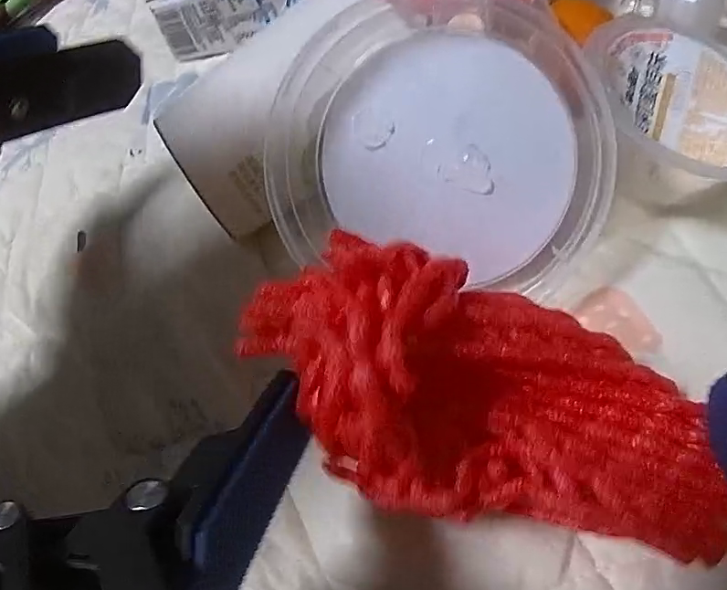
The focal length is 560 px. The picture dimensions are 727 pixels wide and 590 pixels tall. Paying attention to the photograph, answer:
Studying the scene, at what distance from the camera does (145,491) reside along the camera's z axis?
8.2cm

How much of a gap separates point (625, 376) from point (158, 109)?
0.879 ft

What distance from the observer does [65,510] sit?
6.47 inches

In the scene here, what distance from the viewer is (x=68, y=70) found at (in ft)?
0.377

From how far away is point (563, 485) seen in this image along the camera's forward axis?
9.8 cm

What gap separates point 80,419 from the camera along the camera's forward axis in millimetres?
183

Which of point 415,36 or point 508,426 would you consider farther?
point 415,36

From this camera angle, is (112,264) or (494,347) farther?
(112,264)

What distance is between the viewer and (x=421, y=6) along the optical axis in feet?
0.503

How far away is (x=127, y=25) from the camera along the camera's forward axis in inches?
15.51

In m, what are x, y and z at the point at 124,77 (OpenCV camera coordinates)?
(-0.066, -0.053, 0.131)

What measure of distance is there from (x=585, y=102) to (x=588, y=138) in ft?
0.034

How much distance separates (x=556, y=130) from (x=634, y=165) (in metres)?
0.029

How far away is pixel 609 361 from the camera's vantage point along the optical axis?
113mm

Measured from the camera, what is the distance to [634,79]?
0.476ft

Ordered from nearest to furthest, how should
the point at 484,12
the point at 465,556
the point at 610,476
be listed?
the point at 610,476
the point at 465,556
the point at 484,12

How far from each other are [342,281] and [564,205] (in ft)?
0.249

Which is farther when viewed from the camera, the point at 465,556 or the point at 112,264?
the point at 112,264

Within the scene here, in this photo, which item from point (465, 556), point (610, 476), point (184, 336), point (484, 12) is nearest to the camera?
point (610, 476)

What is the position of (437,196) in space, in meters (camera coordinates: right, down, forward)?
(0.021, -0.028, 0.156)

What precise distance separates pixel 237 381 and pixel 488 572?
92 mm

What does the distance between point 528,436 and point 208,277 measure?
0.132 metres

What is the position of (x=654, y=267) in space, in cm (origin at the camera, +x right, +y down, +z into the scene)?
(8.2, -0.7, 14.5)
